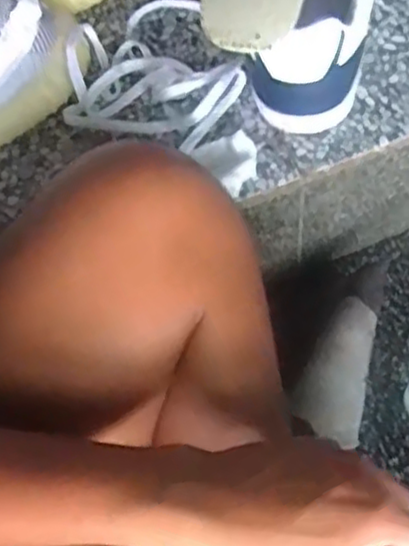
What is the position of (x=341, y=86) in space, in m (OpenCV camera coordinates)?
(0.099, -0.134, 0.507)

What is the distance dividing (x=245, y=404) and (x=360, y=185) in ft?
0.731

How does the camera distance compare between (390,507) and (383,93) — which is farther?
(383,93)

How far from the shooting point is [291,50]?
460 millimetres

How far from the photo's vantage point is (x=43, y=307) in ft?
1.356

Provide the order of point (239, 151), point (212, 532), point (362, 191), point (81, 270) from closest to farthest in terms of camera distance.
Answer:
point (212, 532) < point (81, 270) < point (239, 151) < point (362, 191)

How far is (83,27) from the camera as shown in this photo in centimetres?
55.1

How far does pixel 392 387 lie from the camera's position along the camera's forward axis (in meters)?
0.636

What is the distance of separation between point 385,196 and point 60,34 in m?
0.292

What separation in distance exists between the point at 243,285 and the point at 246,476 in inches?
5.03

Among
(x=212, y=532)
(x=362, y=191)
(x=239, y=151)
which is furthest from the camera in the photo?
(x=362, y=191)

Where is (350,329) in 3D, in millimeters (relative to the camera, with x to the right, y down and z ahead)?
(119, 45, 580)

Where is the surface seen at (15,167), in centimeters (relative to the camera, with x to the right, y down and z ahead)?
(-14.1, -7.9, 55.4)

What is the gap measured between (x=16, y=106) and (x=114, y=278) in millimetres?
191

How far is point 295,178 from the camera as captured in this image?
1.744 ft

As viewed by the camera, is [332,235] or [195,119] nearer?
[195,119]

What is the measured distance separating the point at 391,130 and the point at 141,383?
270 mm

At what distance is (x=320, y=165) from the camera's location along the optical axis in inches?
20.94

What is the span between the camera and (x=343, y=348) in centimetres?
57.4

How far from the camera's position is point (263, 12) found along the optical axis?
0.465m

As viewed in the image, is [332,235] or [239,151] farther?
[332,235]

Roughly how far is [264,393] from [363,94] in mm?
251

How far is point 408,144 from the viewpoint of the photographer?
1.777 ft
